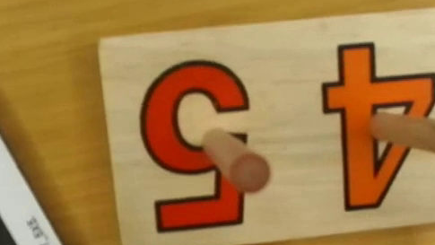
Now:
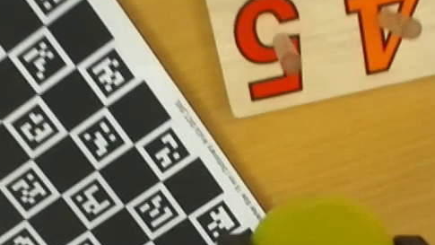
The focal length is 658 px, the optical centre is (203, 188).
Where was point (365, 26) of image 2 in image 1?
[350, 134]
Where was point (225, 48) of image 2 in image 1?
[123, 141]
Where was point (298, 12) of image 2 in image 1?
[248, 98]
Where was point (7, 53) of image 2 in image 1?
out of view
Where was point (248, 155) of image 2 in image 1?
out of view
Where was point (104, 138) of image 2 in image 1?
out of view
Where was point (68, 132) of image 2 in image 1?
out of view
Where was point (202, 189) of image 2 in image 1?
out of view
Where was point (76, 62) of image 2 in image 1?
out of view
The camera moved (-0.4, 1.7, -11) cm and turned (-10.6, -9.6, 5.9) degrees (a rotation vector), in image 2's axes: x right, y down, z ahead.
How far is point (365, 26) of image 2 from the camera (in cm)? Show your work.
Same point in image 1: (350, 134)
Lens distortion: small
With the camera's turn undone = (350, 134) rotated by (10.6, 9.6, -5.9) degrees = (466, -21)
Parallax in x = 466 - 365 = 101 px
Pixels from centre = 466 - 203 = 263 px
Depth = (focal length * move right - pixels from centre * move ahead) / parallax = (658 * (-0.4) - 263 * (-11)) / 101 = (-263.2 - (-2893)) / 101 = 2629.8 / 101 = 26.0 cm
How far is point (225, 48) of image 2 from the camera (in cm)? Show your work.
Same point in image 1: (123, 141)
Lens distortion: small
With the camera's turn undone = (123, 141) rotated by (10.6, 9.6, -5.9) degrees = (222, 19)
Parallax in y = 19 - 48 = -29 px
Pixels from centre = 19 - 188 = -169 px
Depth = (focal length * move down - pixels from centre * move ahead) / parallax = (658 * 1.7 - (-169) * (-11)) / (-29) = (1118.6 - 1859) / (-29) = -740.4 / (-29) = 25.5 cm
